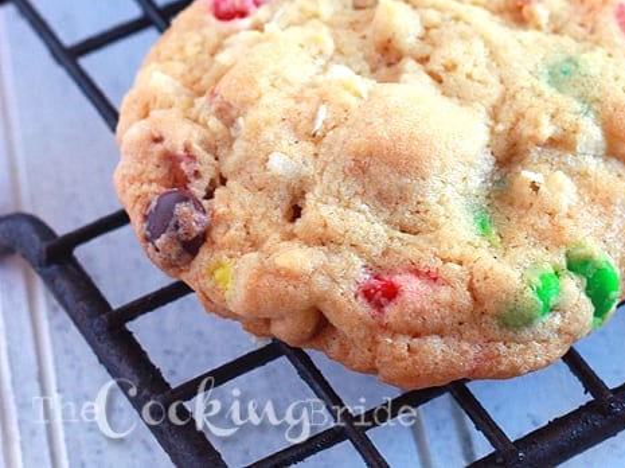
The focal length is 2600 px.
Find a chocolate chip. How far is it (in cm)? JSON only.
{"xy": [176, 226], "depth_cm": 34.5}
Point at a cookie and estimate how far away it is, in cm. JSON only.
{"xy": [428, 148], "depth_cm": 34.3}
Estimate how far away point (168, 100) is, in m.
0.359
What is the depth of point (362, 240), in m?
0.340
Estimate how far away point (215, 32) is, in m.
0.367
